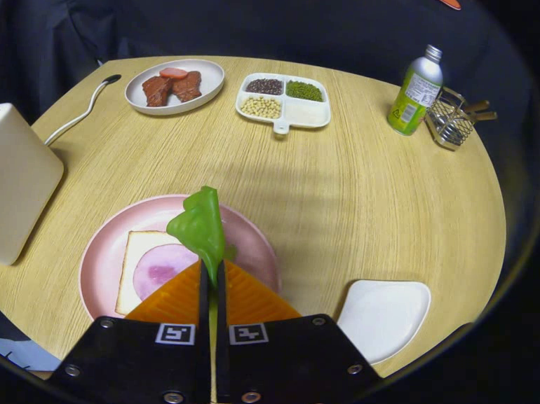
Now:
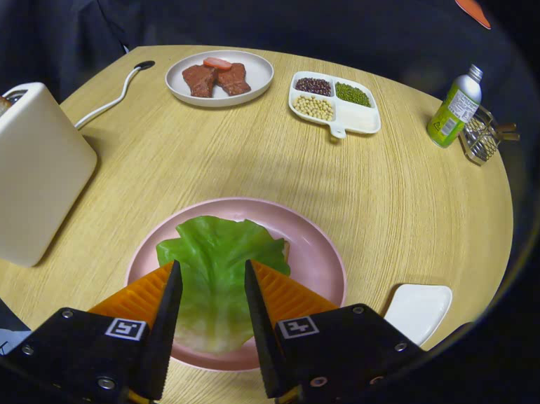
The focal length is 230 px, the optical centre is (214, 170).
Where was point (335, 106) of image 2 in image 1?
[283, 104]
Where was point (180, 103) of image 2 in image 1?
[138, 113]
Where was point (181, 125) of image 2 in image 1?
[137, 134]
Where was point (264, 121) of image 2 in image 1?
[212, 124]
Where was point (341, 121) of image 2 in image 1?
[287, 117]
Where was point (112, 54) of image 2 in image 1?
[86, 69]
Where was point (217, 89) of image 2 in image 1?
[172, 97]
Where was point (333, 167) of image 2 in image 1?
[277, 163]
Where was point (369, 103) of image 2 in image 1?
[321, 97]
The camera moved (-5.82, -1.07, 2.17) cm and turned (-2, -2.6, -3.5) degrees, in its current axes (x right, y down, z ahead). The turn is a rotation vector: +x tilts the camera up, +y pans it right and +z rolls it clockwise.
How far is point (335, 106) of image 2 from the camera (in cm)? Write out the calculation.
Match in image 1: (283, 104)
Lens distortion: too large to triangulate
Depth ≈ 31.4 cm
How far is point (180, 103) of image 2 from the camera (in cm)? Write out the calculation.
Match in image 1: (138, 113)
Lens distortion: too large to triangulate
Depth ≈ 39.0 cm
